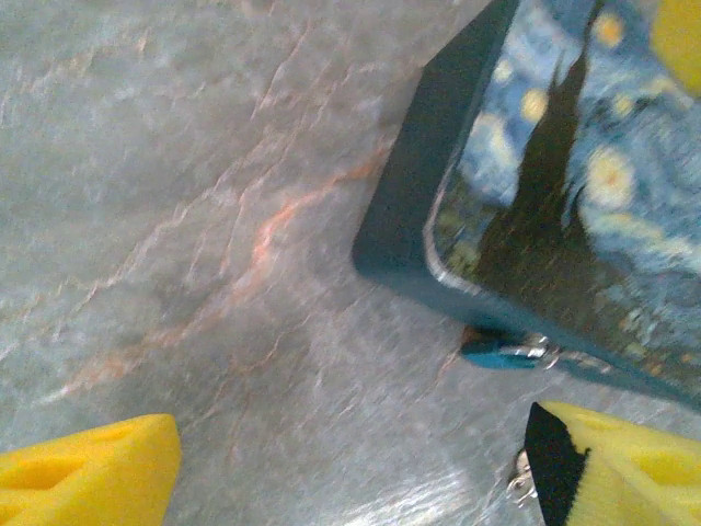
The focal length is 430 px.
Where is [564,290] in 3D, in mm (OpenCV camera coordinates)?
(74, 9, 145)

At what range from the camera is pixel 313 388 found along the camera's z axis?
19.2cm

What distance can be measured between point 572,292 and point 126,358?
0.167 m

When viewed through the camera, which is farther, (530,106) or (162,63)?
(162,63)

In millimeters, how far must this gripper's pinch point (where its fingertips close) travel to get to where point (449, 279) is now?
56

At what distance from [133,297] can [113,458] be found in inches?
4.32

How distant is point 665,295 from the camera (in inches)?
6.32

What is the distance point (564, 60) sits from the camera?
0.150 m

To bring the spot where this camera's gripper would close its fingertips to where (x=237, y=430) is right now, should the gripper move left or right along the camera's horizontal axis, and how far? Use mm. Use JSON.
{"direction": "left", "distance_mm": 47}

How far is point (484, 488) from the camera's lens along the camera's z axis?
218 mm

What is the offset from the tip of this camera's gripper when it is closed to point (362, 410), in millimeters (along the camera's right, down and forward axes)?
(7, 33, 105)

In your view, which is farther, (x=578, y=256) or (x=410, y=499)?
(x=410, y=499)

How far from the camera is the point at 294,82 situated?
19.5 centimetres

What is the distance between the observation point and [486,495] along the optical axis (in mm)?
219

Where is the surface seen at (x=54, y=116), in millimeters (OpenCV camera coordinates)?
(-112, -56, 163)

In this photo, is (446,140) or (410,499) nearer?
(446,140)

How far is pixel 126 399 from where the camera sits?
0.549 ft

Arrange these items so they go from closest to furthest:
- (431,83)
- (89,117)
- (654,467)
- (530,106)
(654,467), (530,106), (89,117), (431,83)

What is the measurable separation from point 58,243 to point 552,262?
0.589 feet

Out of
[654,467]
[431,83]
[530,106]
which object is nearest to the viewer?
[654,467]

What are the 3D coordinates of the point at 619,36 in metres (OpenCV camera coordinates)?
(0.102, -0.085, 0.159)

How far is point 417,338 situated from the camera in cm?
21.0

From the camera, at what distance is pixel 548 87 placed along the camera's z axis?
0.147 metres

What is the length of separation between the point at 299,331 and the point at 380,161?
89mm

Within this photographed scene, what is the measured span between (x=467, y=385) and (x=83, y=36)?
0.751 ft

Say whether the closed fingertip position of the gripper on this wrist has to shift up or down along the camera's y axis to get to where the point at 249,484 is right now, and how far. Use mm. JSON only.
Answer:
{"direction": "down", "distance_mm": 59}

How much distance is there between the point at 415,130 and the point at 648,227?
97 mm
